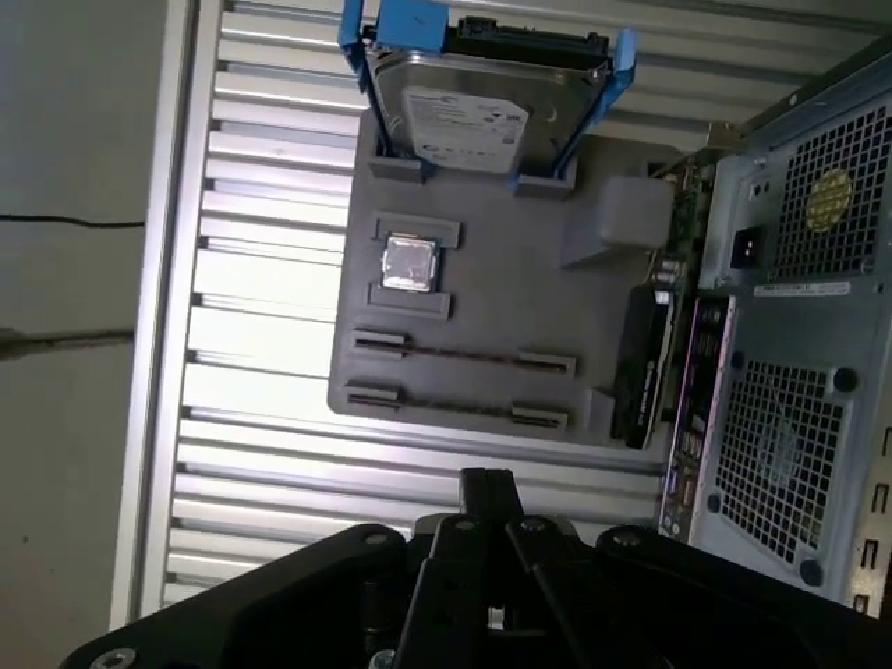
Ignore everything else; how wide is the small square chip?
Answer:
To grasp the small square chip, the gripper must open about 3.6 centimeters.
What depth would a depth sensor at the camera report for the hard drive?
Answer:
The distance between the lens and the hard drive is 26.4 centimeters.
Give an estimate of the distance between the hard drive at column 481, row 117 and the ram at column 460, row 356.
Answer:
The real-world distance between the hard drive and the ram is approximately 15.4 centimeters.
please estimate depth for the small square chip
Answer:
Along the camera's viewing axis, the small square chip is 35.3 centimeters out.
